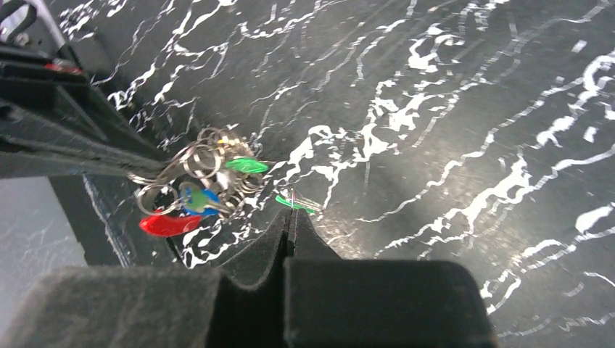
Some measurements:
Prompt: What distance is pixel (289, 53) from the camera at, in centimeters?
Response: 31.7 cm from the camera.

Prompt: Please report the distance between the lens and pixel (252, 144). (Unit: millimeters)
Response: The camera is 326 mm from pixel (252, 144).

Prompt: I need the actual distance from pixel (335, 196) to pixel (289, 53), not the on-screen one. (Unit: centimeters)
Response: ~15.1 cm

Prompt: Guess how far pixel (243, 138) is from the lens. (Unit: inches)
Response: Somewhere near 12.9 in.

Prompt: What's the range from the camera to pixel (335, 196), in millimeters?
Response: About 297 mm.

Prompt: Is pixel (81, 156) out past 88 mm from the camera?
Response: yes

